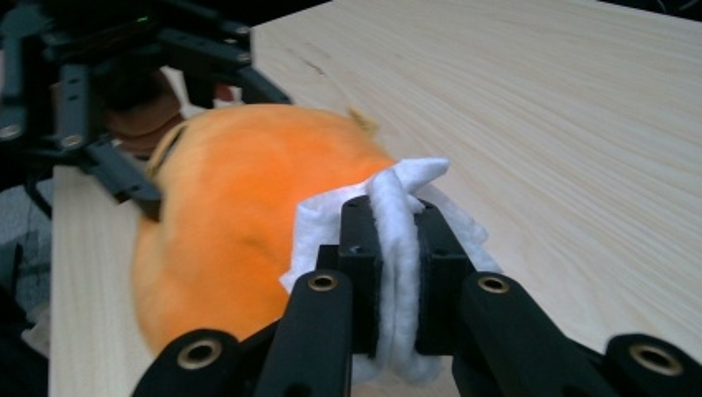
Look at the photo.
As for the point at (384, 80) and the folded white wet wipe near (394, 224), the farther away is the point at (384, 80).
The distance between the lens and the point at (409, 171) is 4.2 inches.
Ranking the point at (169, 301) and the point at (528, 369) by depth, the farther comes out as the point at (169, 301).
The camera is separated from the point at (267, 202) by 5.0 inches.
The estimated depth of the point at (348, 273) from the camera is 2.8 inches.
From where the picture was taken, the point at (432, 277) is about 2.9 inches away.
